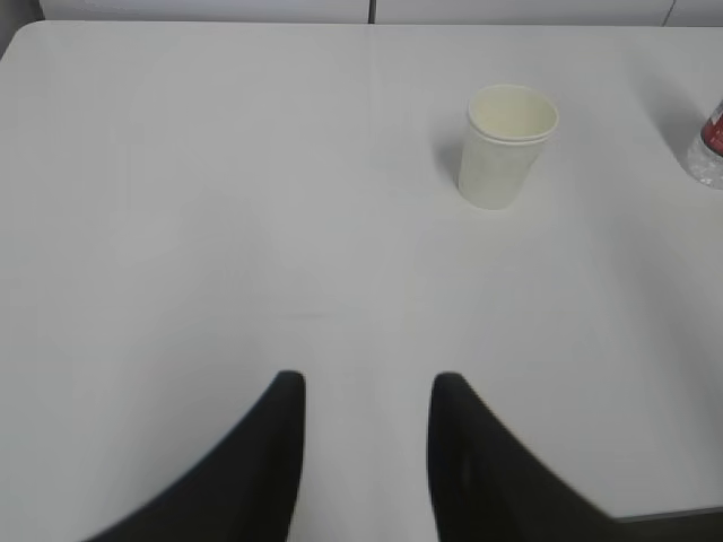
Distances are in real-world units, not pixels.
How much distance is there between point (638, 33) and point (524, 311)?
458 mm

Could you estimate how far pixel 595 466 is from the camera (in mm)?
342

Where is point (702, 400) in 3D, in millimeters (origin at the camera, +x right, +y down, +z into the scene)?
(227, 98, 374)

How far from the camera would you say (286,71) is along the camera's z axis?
1.952 feet

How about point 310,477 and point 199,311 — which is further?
point 199,311

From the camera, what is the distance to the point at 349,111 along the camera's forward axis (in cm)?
55.7

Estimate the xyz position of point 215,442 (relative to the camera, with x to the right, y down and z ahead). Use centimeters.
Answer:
(-8.9, 11.5, 33.8)

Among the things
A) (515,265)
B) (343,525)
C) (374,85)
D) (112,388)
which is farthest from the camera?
(374,85)

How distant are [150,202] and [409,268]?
0.221 metres

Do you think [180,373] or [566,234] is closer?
[180,373]

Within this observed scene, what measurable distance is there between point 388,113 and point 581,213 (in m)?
0.209

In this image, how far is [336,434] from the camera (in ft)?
1.140

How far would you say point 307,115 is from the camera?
0.549m

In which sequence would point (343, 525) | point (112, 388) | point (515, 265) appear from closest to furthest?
point (343, 525)
point (112, 388)
point (515, 265)

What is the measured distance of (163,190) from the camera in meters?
0.473

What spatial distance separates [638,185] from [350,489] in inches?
14.62

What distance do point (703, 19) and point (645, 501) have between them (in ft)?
2.095

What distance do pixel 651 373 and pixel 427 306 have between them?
15.8 cm

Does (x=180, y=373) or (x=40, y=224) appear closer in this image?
(x=180, y=373)

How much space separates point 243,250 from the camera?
1.430 feet

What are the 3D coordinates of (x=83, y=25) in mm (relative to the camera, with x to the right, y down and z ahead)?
(-312, -255, 628)

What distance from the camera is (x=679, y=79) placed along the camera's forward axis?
0.620 meters

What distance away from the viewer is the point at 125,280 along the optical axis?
41.2 centimetres
